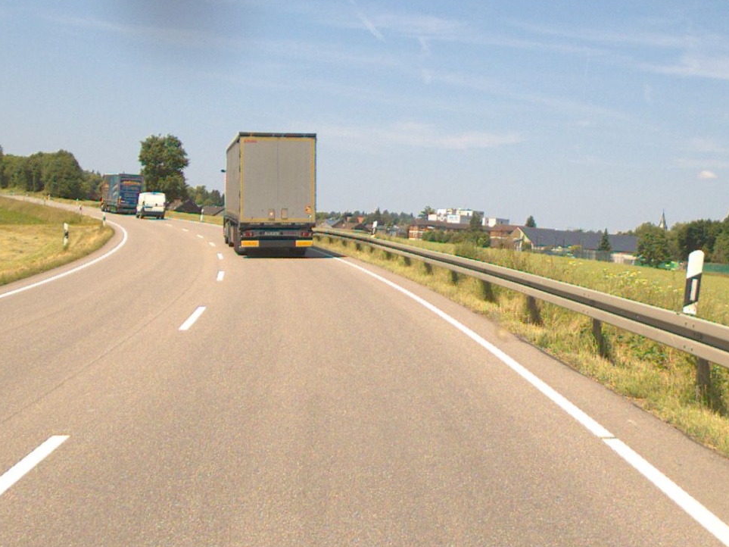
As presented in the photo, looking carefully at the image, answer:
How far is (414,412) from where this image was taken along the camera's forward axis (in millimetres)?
9727

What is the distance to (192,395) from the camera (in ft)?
34.7

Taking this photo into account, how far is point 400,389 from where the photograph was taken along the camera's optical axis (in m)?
11.0

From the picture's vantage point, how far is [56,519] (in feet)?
20.9

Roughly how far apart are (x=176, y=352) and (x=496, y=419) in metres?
5.43

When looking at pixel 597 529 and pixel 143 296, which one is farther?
pixel 143 296

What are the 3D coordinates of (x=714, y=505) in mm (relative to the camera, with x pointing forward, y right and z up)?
(6626, 1896, -1196)

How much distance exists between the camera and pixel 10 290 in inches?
975

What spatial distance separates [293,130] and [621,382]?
2956 centimetres

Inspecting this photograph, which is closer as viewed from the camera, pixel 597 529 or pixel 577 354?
pixel 597 529

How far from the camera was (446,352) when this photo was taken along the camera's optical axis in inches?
547

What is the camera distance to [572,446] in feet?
26.8

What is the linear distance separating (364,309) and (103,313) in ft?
13.7

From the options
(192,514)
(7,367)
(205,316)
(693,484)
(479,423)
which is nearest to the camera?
(192,514)

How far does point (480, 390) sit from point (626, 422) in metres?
1.91

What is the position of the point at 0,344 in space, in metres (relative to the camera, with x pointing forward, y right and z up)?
(15.03, -4.43, -0.81)

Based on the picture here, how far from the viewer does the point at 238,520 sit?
636cm

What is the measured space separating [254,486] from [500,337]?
29.4 feet

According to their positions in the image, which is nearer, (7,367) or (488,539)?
(488,539)

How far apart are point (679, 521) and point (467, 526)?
1.07 meters

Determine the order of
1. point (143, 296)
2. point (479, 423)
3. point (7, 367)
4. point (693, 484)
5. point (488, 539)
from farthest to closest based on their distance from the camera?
point (143, 296) > point (7, 367) > point (479, 423) > point (693, 484) > point (488, 539)

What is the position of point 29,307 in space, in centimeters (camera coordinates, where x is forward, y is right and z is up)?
(2061, -560, -54)

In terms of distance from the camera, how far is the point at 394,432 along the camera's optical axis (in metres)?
8.76
